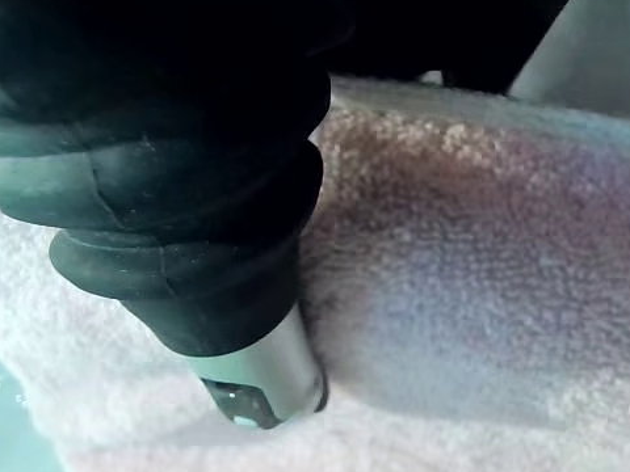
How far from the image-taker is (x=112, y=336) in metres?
0.14

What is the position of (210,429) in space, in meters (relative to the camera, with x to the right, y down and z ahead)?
(-0.037, 0.070, 0.147)

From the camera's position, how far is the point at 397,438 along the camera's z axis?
0.13 meters

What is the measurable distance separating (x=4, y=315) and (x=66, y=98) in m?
0.13

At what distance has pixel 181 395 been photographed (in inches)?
5.68

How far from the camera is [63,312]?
139 millimetres

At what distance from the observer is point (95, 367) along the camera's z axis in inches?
5.78

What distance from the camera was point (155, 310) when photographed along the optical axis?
2.68 inches

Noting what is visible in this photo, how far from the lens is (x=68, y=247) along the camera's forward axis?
0.07 m

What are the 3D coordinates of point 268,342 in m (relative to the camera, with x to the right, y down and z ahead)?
(-0.010, 0.024, 0.088)

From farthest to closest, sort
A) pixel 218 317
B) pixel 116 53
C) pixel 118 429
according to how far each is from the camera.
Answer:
pixel 118 429
pixel 218 317
pixel 116 53

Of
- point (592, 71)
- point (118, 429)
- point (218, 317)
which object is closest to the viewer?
point (218, 317)

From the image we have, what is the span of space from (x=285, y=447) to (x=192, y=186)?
115 mm

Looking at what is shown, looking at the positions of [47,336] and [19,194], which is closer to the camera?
[19,194]

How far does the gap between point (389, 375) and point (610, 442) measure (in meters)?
0.07

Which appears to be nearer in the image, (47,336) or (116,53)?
(116,53)

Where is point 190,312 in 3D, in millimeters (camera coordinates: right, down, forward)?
(-21, 13, 69)

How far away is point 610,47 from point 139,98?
5.70 inches

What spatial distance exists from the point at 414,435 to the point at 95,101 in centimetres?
13.3

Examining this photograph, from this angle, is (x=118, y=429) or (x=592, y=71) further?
(x=118, y=429)

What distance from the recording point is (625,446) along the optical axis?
11.7 cm

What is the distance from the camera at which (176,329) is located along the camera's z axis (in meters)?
0.07

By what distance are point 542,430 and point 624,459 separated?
2.6 cm
